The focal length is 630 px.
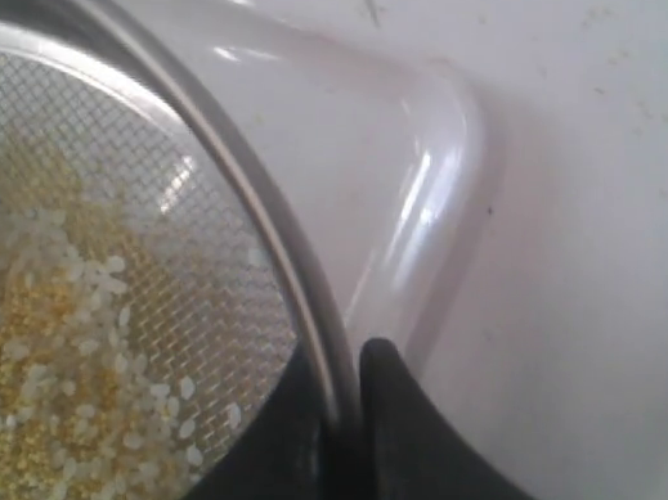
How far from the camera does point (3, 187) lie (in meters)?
0.149

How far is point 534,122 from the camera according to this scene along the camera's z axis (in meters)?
0.170

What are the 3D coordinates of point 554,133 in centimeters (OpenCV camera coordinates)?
(5.9, -3.1, 16.9)

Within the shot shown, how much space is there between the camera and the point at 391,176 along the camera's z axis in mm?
174

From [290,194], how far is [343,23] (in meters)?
0.052

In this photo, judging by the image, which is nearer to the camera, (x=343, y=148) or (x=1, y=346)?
(x=1, y=346)

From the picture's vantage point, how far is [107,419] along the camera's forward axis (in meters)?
0.140

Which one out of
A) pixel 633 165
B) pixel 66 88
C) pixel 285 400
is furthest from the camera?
pixel 633 165

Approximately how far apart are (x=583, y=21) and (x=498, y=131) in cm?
3.7

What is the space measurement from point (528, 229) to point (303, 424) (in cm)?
10.3

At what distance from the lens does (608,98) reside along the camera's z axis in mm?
167

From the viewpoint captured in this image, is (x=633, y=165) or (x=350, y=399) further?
(x=633, y=165)

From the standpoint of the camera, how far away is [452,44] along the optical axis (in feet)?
0.573

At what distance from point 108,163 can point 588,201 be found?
0.120m

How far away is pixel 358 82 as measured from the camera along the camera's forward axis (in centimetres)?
17.8

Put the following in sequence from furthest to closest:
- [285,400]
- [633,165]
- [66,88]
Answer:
[633,165] > [66,88] > [285,400]

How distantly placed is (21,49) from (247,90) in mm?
62

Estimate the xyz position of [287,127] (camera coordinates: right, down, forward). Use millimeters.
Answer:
(-13, -35, 181)

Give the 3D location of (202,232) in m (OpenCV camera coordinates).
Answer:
(-0.029, -0.004, 0.141)

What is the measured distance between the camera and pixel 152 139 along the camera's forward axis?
0.141m

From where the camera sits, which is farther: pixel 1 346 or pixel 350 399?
pixel 1 346

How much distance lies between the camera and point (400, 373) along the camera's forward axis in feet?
0.332

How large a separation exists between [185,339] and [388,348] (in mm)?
51
